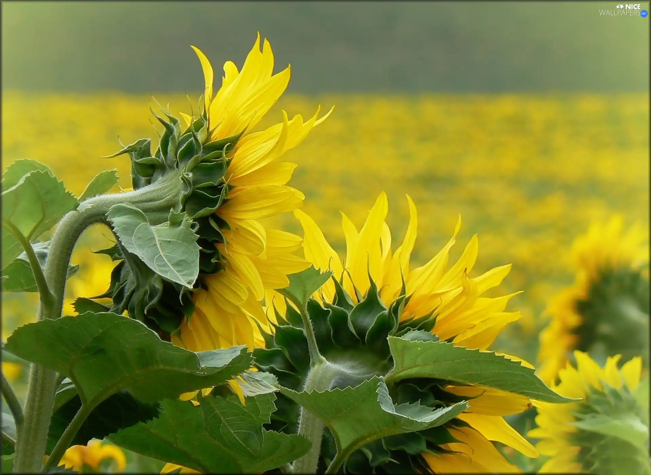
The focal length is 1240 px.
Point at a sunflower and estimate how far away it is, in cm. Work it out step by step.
Pixel: (247, 203)
Opposite edges: (234, 344), (258, 36)
Apparent size = sqrt((258 - 234)^2 + (344 - 36)^2) = 309 px
True size ≈ 19.3 cm
Distance = focal length * true size / apparent size = 1240 * 19.3 / 309 = 77.4 cm
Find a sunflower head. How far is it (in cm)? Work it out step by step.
Pixel: (217, 209)
Opposite edges: (185, 344), (258, 34)
Apparent size = sqrt((258 - 185)^2 + (344 - 34)^2) = 318 px
True size ≈ 19.9 cm
Distance = focal length * true size / apparent size = 1240 * 19.9 / 318 = 77.6 cm
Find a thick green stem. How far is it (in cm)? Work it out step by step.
Pixel: (58, 288)
Opposite edges: (14, 470), (118, 194)
Apparent size = sqrt((118 - 14)^2 + (470 - 194)^2) = 295 px
True size ≈ 17.0 cm
Distance = focal length * true size / apparent size = 1240 * 17.0 / 295 = 71.5 cm
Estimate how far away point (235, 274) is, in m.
0.772
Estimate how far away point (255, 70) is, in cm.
81.1
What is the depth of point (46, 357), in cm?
68.0
